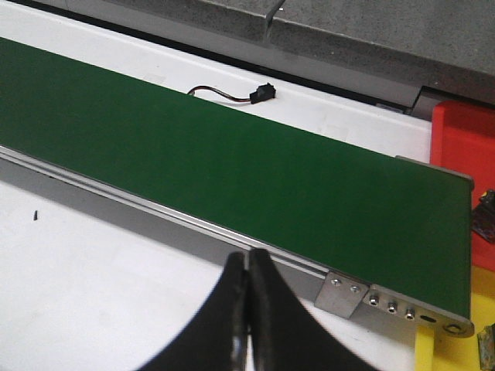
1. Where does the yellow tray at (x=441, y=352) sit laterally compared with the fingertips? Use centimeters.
right 16.9
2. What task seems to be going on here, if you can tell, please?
Possibly handling a cable connector, but it's unclear.
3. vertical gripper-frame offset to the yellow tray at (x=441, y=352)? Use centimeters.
down 19.3
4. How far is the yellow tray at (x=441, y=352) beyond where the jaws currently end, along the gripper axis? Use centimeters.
16.7
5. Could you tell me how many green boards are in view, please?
One.
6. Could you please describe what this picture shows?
A long green board with metallic edges lies on a white surface, with a small black connector on a short cable behind it, red and yellow containers at the right, and dark gripper fingers at the bottom.
